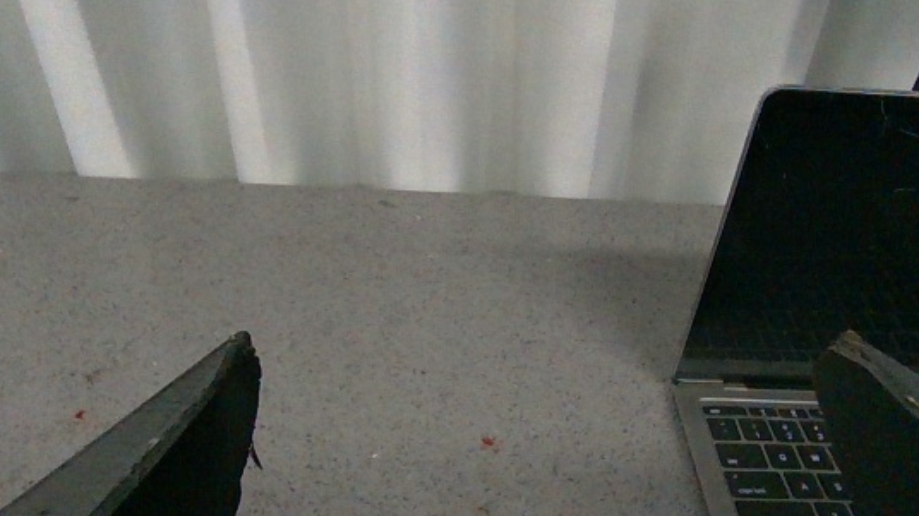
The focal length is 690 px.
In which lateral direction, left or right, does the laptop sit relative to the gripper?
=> right
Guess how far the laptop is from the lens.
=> ~361 millimeters
